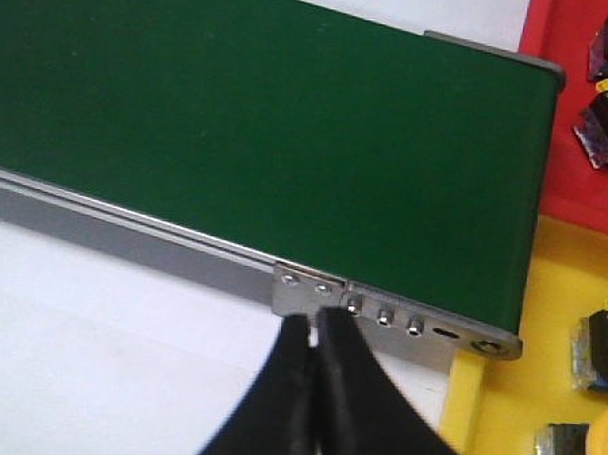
Q: If I want the jaws centered on the yellow tray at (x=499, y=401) vertically in the wrist view, how far up or down do I go?
[A] down by 0.15 metres [B] up by 0.15 metres
A: A
Q: Tell me the distance between the camera and the yellow tray.
[A] 0.71 metres [B] 0.34 metres
A: B
Q: Determine the left-right offset of the yellow tray from the fingertips.
[A] right by 0.09 metres [B] left by 0.09 metres
A: A
